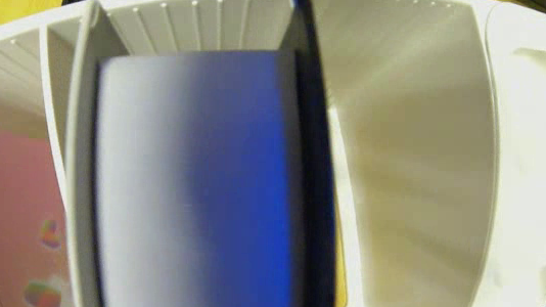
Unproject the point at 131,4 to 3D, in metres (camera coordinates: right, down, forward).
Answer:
(-0.045, -0.058, 0.092)

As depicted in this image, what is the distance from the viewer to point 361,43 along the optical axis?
0.155 metres

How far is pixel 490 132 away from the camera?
0.117m

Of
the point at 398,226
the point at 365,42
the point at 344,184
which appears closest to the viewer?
the point at 365,42

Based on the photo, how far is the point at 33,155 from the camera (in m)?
0.142

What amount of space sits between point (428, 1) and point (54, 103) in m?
0.148

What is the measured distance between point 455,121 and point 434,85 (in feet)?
0.079

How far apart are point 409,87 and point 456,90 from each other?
0.042 m

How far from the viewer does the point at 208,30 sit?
12.1 centimetres

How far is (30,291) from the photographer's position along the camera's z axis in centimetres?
11.5

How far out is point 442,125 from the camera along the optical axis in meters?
0.151

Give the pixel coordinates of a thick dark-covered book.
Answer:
(198, 244)

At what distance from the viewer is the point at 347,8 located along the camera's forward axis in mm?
118

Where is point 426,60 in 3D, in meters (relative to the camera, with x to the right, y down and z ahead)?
(0.080, -0.054, 0.149)

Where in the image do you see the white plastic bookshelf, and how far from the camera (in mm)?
(440,152), 157 mm

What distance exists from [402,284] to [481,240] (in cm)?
10.6

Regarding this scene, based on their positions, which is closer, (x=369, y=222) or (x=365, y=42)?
(x=365, y=42)

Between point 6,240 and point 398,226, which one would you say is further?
point 398,226

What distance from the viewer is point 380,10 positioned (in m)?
0.121
